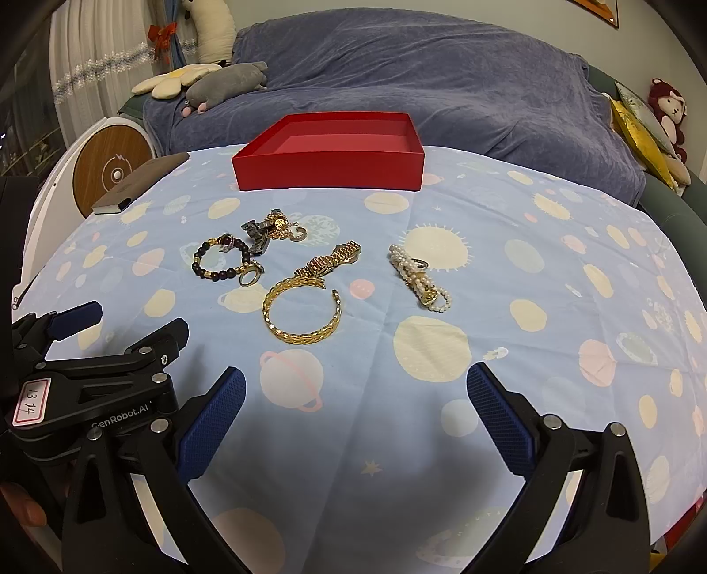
Looking at point (x=482, y=169) and the empty red box located at (x=329, y=152), the one further back is point (x=482, y=169).
Measured point to point, point (x=482, y=169) and point (x=199, y=360) are 0.438 meters apart.
The camera is separated from point (x=434, y=80) by 0.891 meters.
Straight-line distance, the empty red box located at (x=329, y=152) to point (x=381, y=86): 0.920 meters.
The direct distance between point (x=434, y=80) and point (x=178, y=461) works out to 1.326 meters.
When point (x=243, y=183) and point (x=199, y=360) are compared by camera distance, the farther is point (x=243, y=183).
The additional distance from the camera to point (x=560, y=339), beyond point (x=178, y=461), is 0.115 meters.
